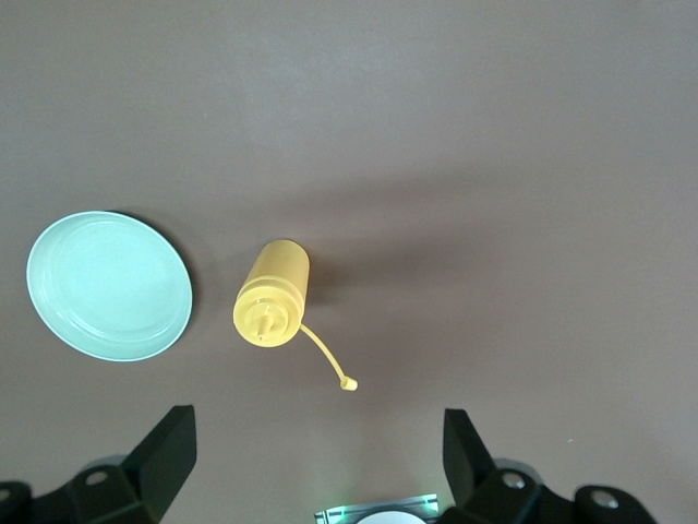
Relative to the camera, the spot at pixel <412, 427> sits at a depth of 622 millimeters.
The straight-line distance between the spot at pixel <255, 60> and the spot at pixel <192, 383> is 428 millimeters.
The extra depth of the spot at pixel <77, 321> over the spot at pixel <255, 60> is 83 millimeters.
